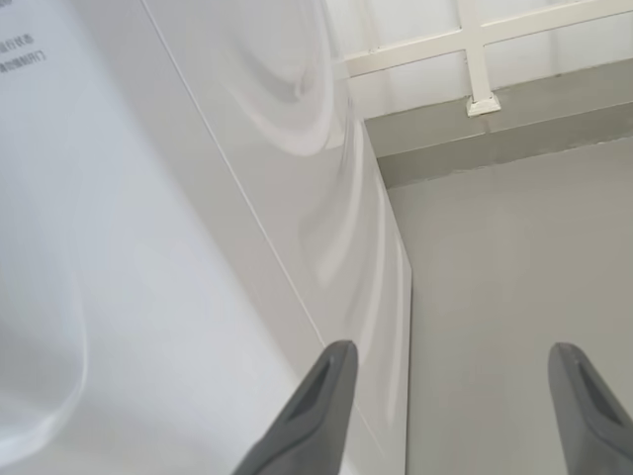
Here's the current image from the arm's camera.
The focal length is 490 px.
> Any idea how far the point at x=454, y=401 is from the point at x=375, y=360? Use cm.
Around 13.9 cm, point to point.
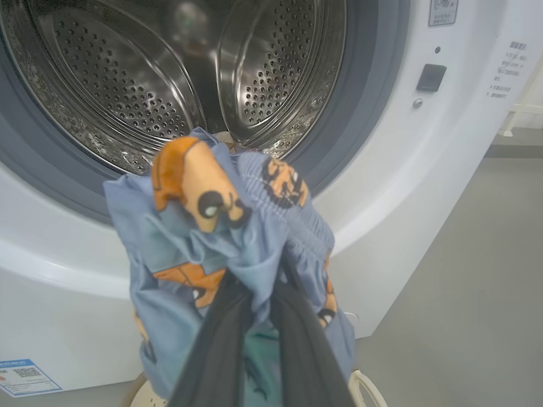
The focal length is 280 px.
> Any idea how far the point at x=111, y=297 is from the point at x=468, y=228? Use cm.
Around 107.8 cm, point to point.
